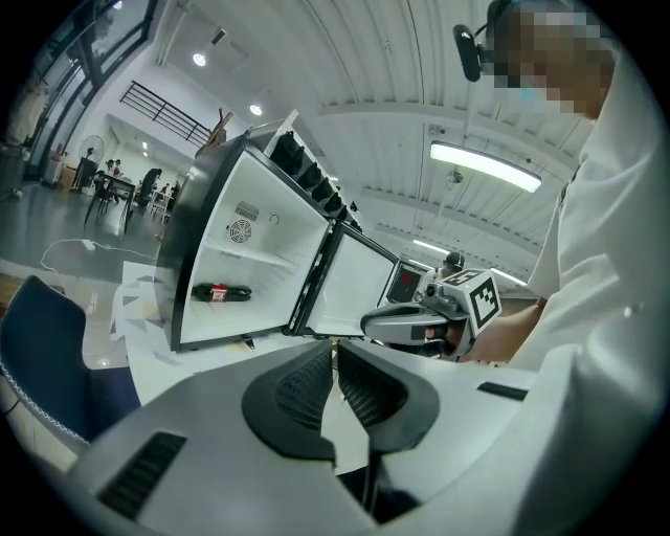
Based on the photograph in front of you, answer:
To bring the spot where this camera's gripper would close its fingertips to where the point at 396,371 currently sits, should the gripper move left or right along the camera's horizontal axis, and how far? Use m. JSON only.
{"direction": "right", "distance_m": 0.022}

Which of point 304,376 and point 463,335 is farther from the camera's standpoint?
point 463,335

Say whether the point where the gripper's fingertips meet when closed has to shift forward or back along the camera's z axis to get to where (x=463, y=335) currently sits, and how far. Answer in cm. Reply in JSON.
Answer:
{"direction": "forward", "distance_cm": 4.2}

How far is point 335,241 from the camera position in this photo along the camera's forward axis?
0.554 m

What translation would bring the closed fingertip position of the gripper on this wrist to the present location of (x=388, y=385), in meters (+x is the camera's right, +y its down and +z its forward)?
(0.018, 0.003, -0.047)

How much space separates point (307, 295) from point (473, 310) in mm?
497

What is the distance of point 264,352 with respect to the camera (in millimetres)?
425

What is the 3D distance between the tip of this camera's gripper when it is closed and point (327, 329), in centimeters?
52.0

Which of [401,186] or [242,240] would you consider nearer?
[242,240]

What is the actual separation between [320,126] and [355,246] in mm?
2127

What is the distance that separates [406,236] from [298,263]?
400.8 cm

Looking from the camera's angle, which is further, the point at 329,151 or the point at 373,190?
the point at 373,190

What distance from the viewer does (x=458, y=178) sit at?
4.432 ft

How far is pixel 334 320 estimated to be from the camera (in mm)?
625

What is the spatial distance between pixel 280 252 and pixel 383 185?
9.838 ft

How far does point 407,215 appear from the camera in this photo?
131.93 inches

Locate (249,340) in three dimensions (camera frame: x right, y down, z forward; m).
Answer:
(-0.252, 0.221, 0.417)

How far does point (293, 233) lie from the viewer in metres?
0.608

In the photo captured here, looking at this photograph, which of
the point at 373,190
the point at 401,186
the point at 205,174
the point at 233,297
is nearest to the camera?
the point at 205,174

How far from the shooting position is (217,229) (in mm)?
417

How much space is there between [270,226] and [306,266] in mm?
221

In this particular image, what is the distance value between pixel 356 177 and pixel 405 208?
4.106 ft

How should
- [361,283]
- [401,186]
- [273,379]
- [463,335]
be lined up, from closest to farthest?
[273,379], [463,335], [361,283], [401,186]

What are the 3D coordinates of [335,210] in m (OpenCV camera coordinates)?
(0.017, -0.635, 1.723)

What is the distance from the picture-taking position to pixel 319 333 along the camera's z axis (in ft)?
1.881

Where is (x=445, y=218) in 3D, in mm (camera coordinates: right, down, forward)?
(2283, -1004, 2777)

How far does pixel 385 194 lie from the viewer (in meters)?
3.054
